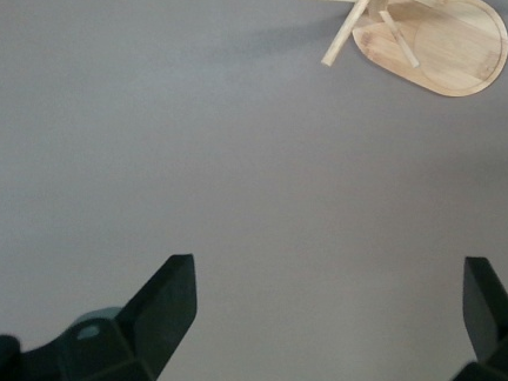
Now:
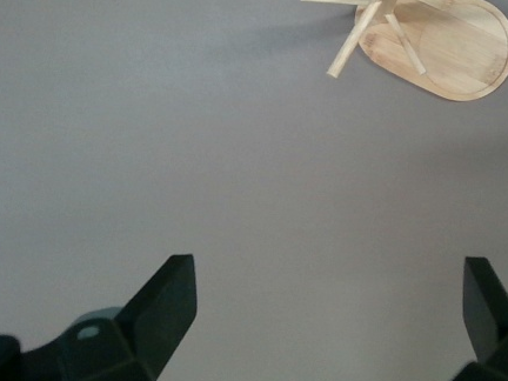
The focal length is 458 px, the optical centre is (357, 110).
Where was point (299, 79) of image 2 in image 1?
[298, 78]
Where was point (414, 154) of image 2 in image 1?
[412, 150]
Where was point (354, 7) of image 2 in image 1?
[350, 5]
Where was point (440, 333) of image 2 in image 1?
[441, 328]
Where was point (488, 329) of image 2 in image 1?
on the gripper
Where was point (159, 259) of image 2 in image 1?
[160, 260]
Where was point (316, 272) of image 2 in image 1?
[318, 268]
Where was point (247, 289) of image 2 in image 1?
[250, 287]
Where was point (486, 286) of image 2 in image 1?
on the gripper
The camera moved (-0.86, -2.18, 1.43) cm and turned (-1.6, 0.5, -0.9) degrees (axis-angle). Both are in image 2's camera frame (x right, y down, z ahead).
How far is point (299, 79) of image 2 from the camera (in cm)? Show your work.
Match in image 1: (298, 78)
Lens distortion: small
Corrected for the turn = (298, 78) rotated by (1.6, -0.5, 0.9) degrees = (294, 64)
Parallax in y = 64 - 79 = -15 px
Pixels from centre = 64 - 110 = -46 px
Depth = (focal length * move down - pixels from centre * move ahead) / parallax = (458 * (-2.18) - (-46) * 1.43) / (-15) = (-998.44 - (-65.78)) / (-15) = -932.66 / (-15) = 62.2 cm
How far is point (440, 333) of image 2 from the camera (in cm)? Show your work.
Match in image 1: (441, 328)
Lens distortion: small
Corrected for the turn = (441, 328) rotated by (1.6, -0.5, 0.9) degrees = (433, 313)
Parallax in y = 313 - 333 = -20 px
Pixels from centre = 313 - 110 = 203 px
Depth = (focal length * move down - pixels from centre * move ahead) / parallax = (458 * (-2.18) - 203 * 1.43) / (-20) = (-998.44 - 290.29) / (-20) = -1288.73 / (-20) = 64.4 cm
